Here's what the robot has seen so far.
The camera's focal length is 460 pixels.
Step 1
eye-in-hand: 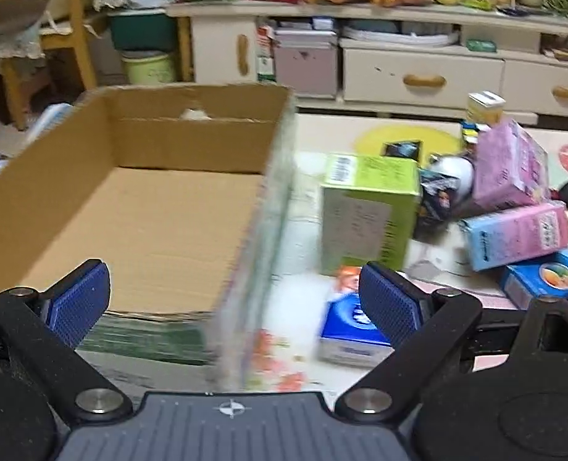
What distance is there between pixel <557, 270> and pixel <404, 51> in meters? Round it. 1.06 m.
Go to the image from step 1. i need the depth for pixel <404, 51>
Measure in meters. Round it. 1.21 m.
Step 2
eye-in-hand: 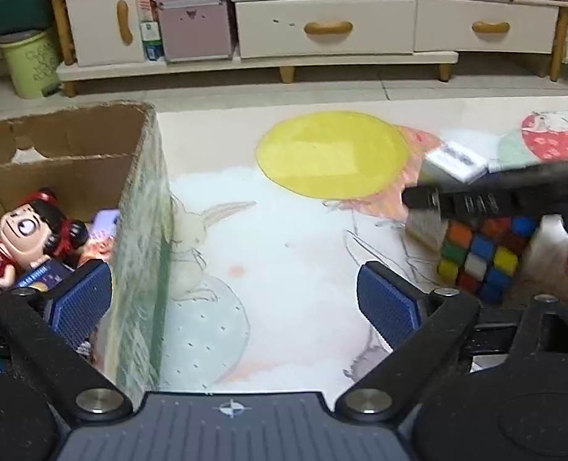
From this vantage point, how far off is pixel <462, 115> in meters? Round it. 0.43 m.
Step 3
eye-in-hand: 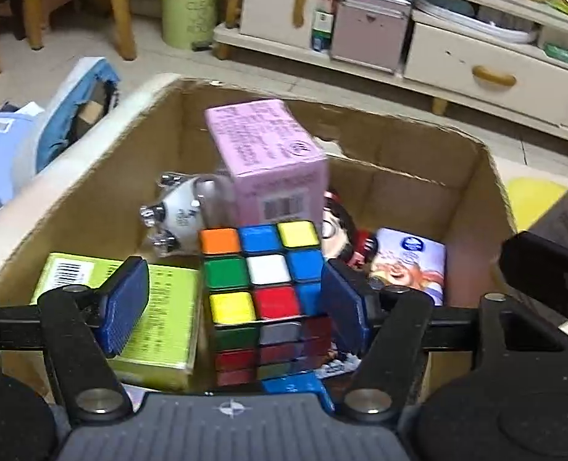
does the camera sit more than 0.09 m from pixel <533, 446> No.
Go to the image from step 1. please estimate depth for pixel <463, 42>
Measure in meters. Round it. 1.24 m.
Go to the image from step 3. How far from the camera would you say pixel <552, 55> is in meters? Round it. 1.07 m.
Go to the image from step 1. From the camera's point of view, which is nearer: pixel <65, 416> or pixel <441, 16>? Pixel <65, 416>.
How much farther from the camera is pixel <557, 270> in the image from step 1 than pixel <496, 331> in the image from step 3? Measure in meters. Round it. 0.22 m.
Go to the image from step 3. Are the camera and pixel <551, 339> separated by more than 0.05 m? Yes.
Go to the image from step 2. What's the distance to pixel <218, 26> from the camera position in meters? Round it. 1.21 m.
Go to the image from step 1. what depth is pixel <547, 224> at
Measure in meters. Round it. 0.30 m.
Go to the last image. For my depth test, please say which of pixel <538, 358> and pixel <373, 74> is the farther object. Pixel <373, 74>.
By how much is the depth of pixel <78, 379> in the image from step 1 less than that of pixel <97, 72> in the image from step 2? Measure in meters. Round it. 1.27 m.
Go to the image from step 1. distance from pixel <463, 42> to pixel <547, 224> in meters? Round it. 1.14 m.
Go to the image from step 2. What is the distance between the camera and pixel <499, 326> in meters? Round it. 0.09 m.
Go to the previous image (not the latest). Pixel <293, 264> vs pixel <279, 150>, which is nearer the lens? Pixel <293, 264>.
